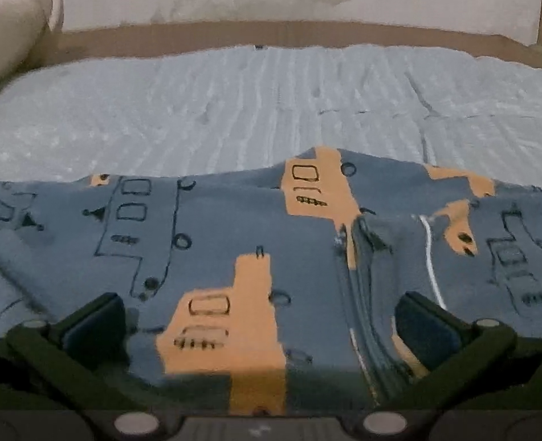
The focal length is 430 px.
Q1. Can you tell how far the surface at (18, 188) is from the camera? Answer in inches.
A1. 8.7in

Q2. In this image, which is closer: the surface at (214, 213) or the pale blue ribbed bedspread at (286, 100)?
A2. the surface at (214, 213)

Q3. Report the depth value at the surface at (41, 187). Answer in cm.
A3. 22.6cm

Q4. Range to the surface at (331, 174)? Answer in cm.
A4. 26.2cm

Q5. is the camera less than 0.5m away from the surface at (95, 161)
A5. yes

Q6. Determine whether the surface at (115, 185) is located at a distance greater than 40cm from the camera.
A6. no

